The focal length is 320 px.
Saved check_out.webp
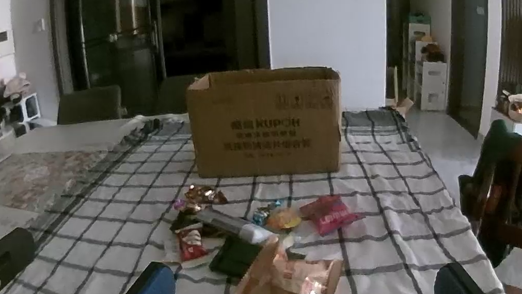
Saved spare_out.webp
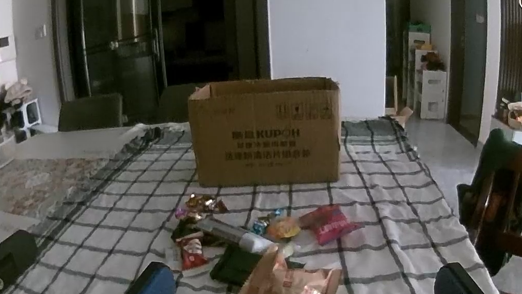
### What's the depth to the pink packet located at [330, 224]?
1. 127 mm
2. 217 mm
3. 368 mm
3.

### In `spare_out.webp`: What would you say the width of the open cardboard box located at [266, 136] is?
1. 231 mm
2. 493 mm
1.

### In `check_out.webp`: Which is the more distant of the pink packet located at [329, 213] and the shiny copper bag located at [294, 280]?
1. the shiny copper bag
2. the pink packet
2.

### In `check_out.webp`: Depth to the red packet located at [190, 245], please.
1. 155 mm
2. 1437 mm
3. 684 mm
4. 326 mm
4.

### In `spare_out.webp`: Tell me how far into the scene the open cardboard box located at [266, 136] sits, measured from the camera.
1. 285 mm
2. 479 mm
2.

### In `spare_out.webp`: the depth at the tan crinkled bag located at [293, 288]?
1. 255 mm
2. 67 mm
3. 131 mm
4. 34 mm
1.

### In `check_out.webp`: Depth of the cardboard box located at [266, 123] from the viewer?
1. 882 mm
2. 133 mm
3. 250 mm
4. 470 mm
4.

